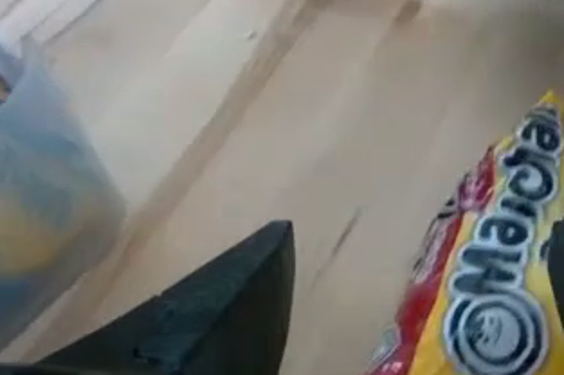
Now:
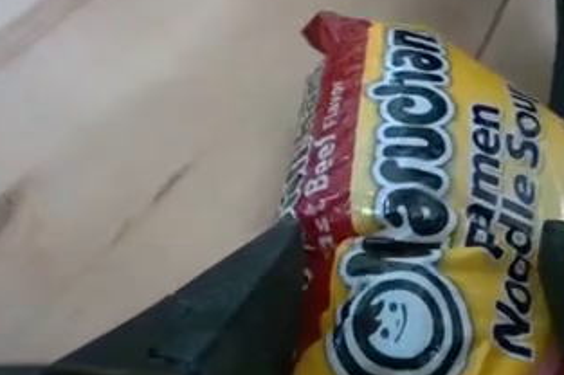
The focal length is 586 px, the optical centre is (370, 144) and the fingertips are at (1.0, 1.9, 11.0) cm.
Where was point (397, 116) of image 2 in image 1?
[513, 187]
